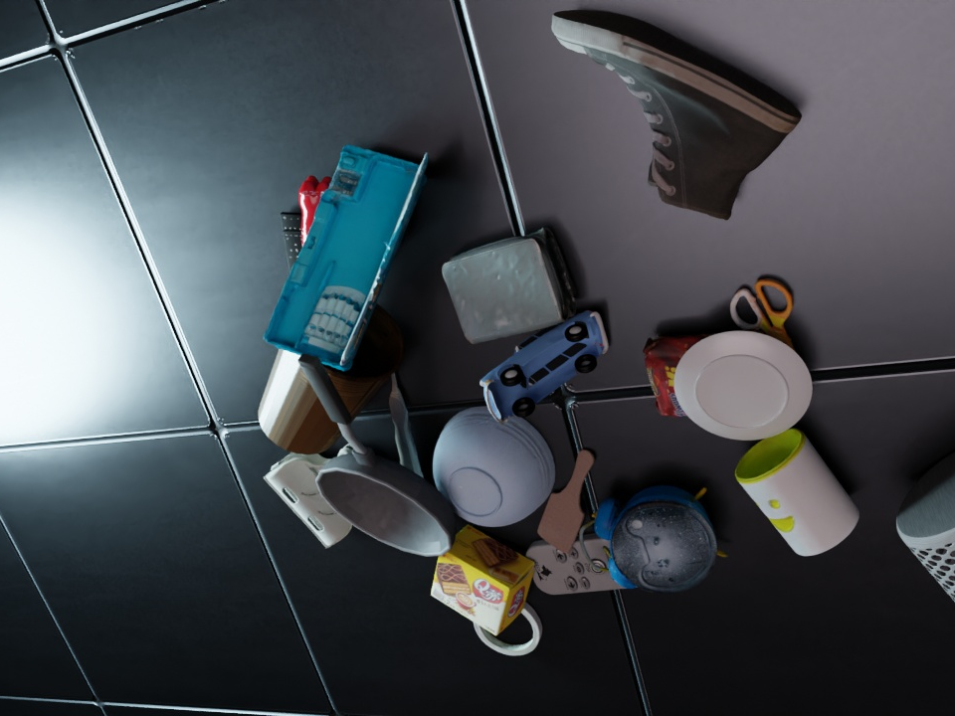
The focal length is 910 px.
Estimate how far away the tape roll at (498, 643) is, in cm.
119.6
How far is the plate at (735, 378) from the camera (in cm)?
90.6
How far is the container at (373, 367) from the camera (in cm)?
105.2
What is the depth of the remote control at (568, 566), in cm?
110.8
